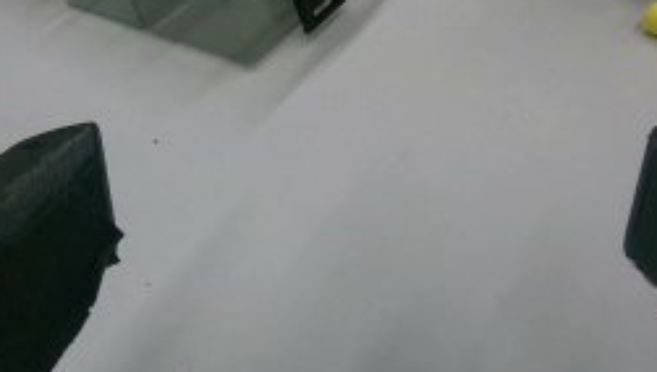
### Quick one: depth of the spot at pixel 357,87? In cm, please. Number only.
20.0

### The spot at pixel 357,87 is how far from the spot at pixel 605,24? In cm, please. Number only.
9.2

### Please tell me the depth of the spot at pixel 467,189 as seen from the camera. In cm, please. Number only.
16.3

